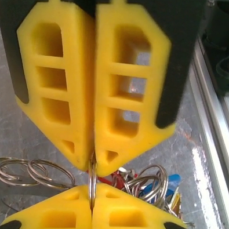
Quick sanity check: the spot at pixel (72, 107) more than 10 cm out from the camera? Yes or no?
No.
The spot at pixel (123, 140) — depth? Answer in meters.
Approximately 0.08 m.
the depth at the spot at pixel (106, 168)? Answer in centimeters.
The depth is 8 cm.
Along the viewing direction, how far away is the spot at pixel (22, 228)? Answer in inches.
It's roughly 2 in from the lens.
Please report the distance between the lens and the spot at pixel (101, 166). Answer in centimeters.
The depth is 8 cm.
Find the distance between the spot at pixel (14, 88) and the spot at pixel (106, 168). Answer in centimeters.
The distance is about 4 cm.
